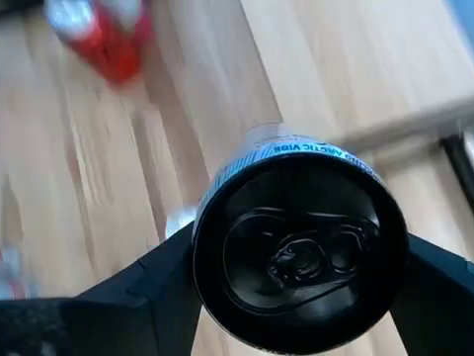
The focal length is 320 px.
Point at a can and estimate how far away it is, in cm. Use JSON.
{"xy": [80, 20], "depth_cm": 36.7}
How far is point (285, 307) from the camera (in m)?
0.082
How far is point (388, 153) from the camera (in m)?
0.443
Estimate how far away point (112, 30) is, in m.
0.399
